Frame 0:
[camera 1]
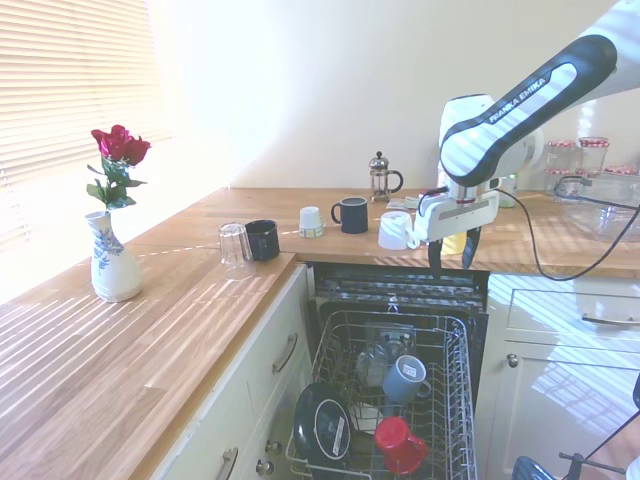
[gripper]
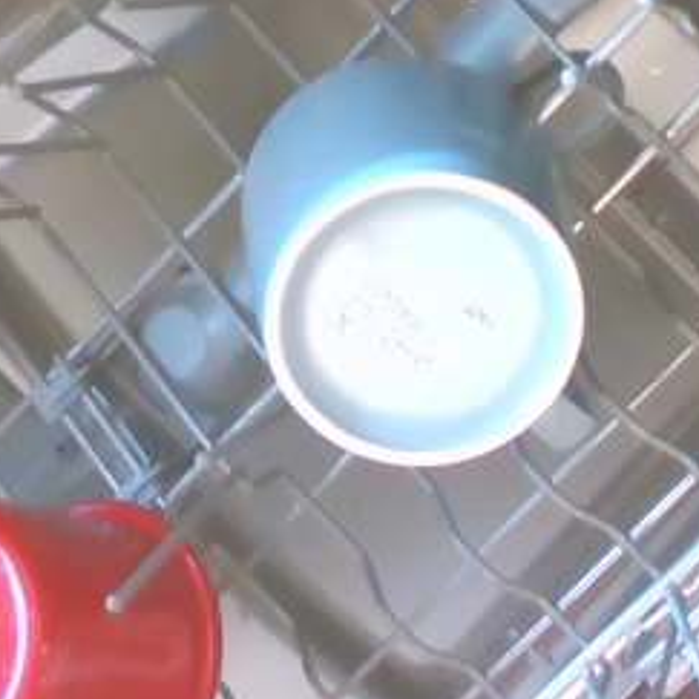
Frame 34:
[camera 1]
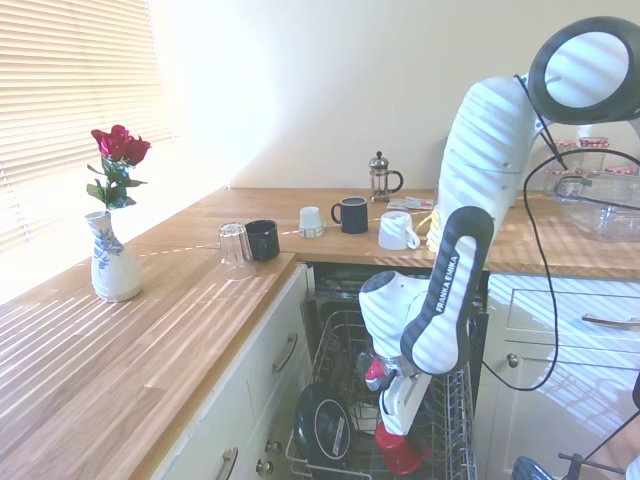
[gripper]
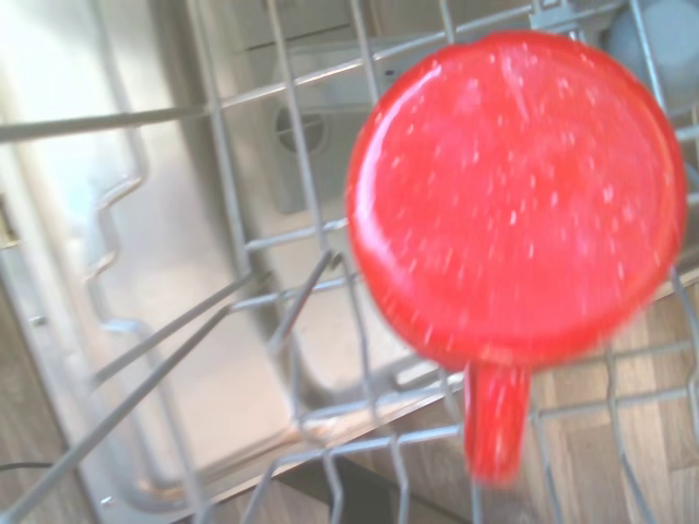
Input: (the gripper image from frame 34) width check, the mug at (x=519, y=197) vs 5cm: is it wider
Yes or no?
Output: Yes
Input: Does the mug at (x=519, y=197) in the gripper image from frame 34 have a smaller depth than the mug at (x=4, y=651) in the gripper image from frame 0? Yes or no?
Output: Yes
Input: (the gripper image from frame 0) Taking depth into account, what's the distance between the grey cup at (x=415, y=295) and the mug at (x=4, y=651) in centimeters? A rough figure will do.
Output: 14cm
